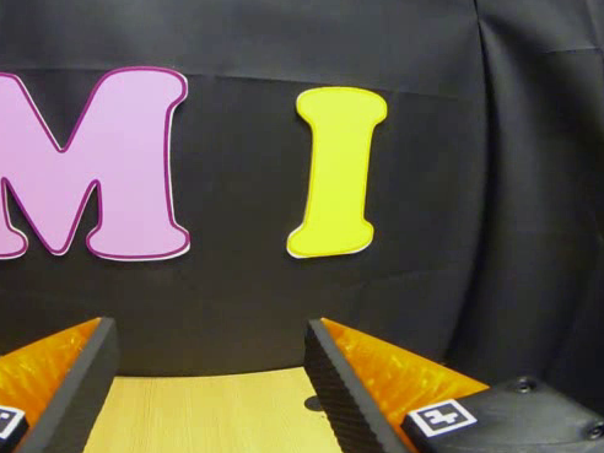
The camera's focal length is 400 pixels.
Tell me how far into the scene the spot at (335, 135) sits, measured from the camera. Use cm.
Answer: 60.9
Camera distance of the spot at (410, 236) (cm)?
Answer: 74.0
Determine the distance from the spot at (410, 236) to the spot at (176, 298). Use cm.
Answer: 44.3
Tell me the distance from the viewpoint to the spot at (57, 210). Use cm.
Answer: 47.1
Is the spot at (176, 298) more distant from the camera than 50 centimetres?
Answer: yes
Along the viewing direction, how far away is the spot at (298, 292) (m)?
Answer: 0.676
